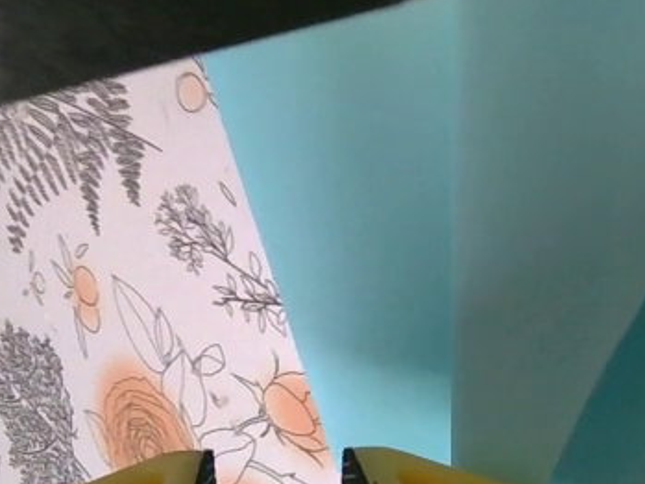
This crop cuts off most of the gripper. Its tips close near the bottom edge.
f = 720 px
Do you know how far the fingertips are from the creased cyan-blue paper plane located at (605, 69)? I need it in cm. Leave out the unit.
7
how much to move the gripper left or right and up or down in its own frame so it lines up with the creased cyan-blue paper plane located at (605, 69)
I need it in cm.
4 right and 5 up
